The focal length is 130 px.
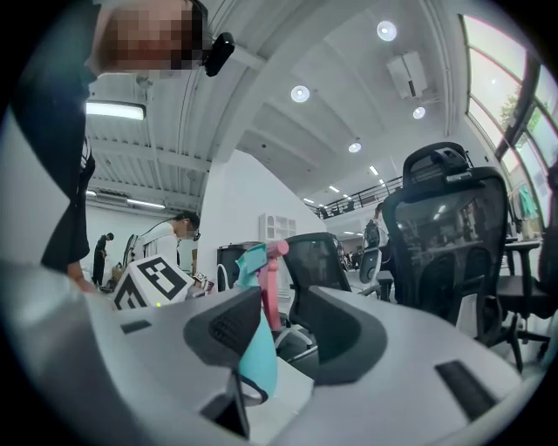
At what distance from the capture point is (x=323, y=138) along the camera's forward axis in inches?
169.51

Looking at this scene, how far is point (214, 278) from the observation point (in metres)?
1.45

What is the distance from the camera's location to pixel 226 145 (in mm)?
1577

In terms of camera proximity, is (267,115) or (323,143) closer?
(267,115)

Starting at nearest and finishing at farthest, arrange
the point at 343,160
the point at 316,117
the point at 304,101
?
the point at 304,101 < the point at 316,117 < the point at 343,160

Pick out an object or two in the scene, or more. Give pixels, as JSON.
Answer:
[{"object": "pink trigger", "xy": [271, 291]}]

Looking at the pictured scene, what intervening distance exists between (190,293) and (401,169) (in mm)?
6422

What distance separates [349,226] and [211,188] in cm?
530.0

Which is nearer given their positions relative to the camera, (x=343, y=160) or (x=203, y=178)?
(x=203, y=178)

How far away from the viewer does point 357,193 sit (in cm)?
532.4

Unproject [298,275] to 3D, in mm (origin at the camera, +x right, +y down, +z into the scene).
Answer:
(96, 363, 846)

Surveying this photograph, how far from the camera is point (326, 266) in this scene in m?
0.62

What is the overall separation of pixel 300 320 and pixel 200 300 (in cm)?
89.7

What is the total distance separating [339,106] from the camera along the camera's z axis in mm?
3094

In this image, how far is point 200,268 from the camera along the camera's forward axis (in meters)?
1.39

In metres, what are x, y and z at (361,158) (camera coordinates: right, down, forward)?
(3.237, -2.687, 4.758)

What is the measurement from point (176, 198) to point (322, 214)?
5944mm

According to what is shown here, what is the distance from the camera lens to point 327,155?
513.0 cm
